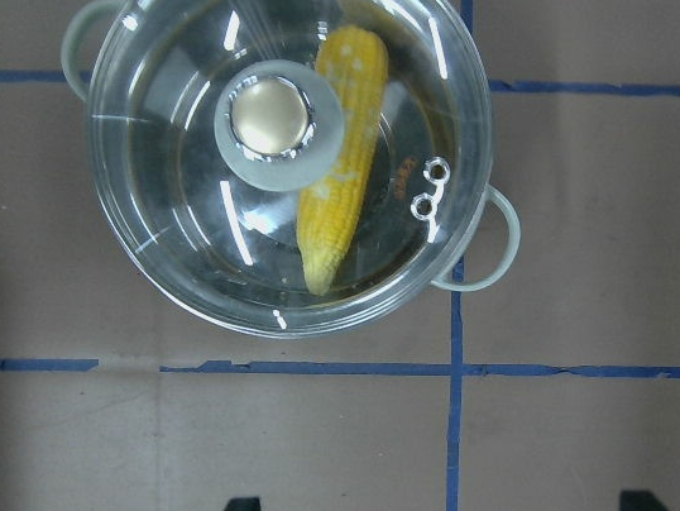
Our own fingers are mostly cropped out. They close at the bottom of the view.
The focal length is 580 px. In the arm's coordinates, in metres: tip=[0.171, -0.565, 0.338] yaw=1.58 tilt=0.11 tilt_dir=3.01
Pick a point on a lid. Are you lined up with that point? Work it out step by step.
Lid: at (291, 142)
Going straight down, the gripper lands at: (403, 368)
Error right in the picture ≈ -0.060 m
Error up in the picture ≈ 0.138 m
Picture right, in the arm's axes = (cos(yaw), sin(yaw)) = (cos(1.58), sin(1.58)) = (-0.009, 1.000)
Picture up, in the arm's axes = (-sin(yaw), cos(yaw)) = (-1.000, -0.009)
Move = error right · picture right + error up · picture up = -0.060 · (-0.009, 1.000) + 0.138 · (-1.000, -0.009) = (-0.137, -0.061) m
Goal = tip + move = (0.171, -0.565) + (-0.137, -0.061) = (0.034, -0.626) m
Length of the move = √((-0.137)² + (-0.061)²) = 0.150 m
Lined up (within 0.02 m)? 0.150 ≥ 0.02, so no
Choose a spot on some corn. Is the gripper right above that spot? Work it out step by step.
Corn: at (353, 58)
Going straight down, the gripper lands at: (403, 368)
Error right in the picture ≈ -0.034 m
Error up in the picture ≈ 0.217 m
Picture right, in the arm's axes = (cos(yaw), sin(yaw)) = (cos(1.58), sin(1.58)) = (-0.009, 1.000)
Picture up, in the arm's axes = (-sin(yaw), cos(yaw)) = (-1.000, -0.009)
Move = error right · picture right + error up · picture up = -0.034 · (-0.009, 1.000) + 0.217 · (-1.000, -0.009) = (-0.217, -0.036) m
Goal = tip + move = (0.171, -0.565) + (-0.217, -0.036) = (-0.046, -0.601) m
Length of the move = √((-0.217)² + (-0.036)²) = 0.220 m
Lined up (within 0.02 m)? 0.220 ≥ 0.02, so no
